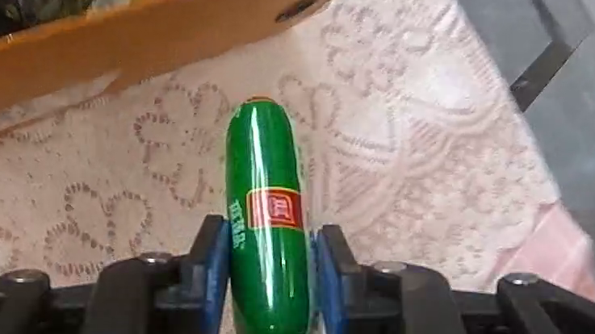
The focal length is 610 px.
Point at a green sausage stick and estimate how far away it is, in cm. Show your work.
Pixel: (268, 228)
Endpoints: (234, 241), (307, 233)
Apparent size = sqrt((307 - 234)**2 + (241 - 233)**2) = 73 px
True size ~ 1.7 cm
Depth = focal length * true size / apparent size = 610 * 1.7 / 73 = 14.2 cm
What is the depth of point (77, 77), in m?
0.227
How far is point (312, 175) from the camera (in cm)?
34.0
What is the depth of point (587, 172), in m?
1.231
